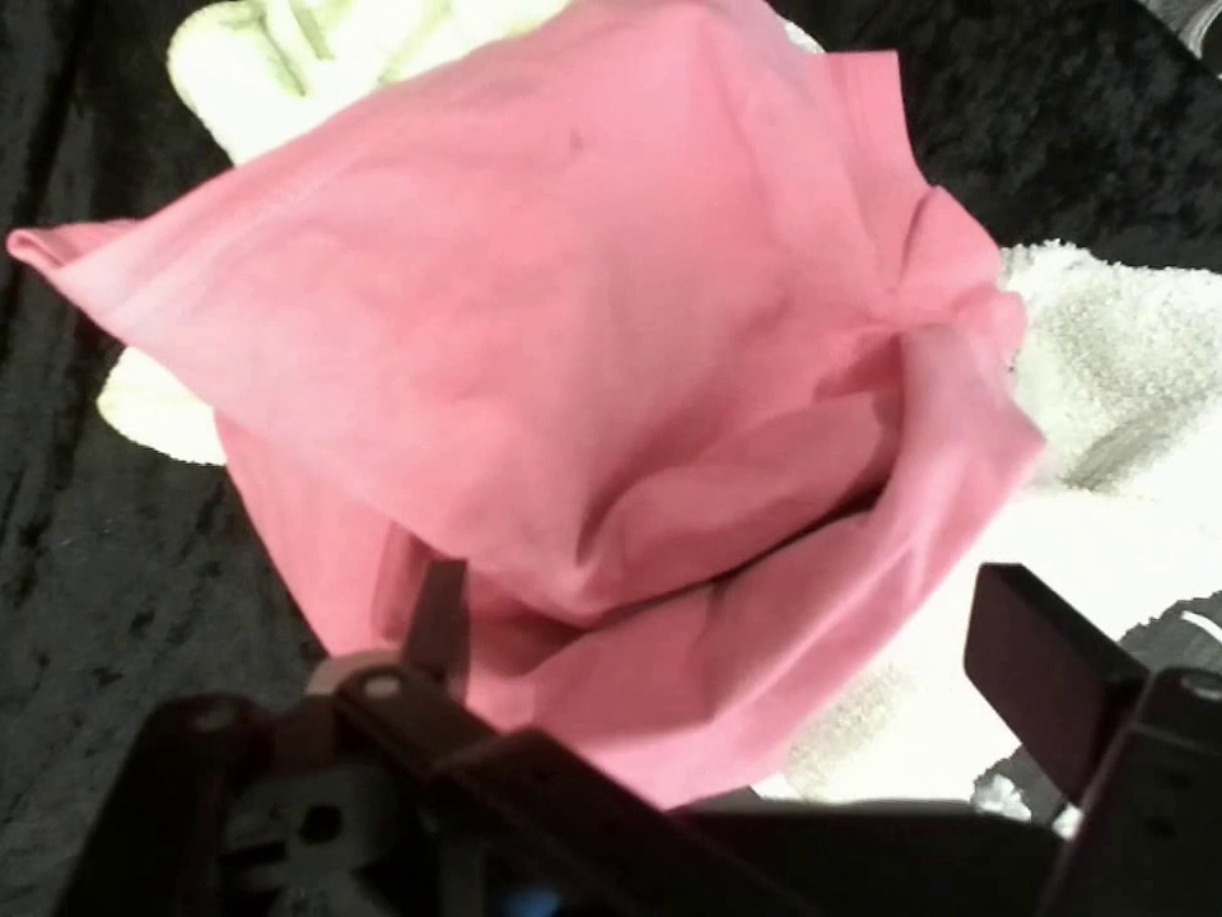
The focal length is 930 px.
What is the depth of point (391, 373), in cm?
19.5
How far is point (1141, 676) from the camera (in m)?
0.12
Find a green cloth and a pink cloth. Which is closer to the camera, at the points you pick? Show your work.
Green cloth: pixel (261, 89), depth ≈ 22.1 cm
Pink cloth: pixel (554, 294), depth ≈ 19.9 cm
Compare the depths: 19.9 < 22.1
Answer: pink cloth
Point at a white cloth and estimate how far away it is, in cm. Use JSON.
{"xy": [1155, 382], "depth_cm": 26.2}
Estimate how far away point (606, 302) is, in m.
0.20
